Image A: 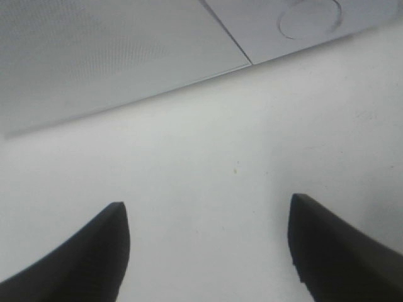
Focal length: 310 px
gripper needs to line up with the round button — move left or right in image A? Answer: Right
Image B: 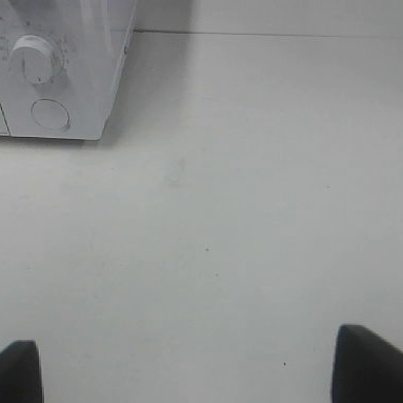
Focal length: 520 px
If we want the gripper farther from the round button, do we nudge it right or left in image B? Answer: Right
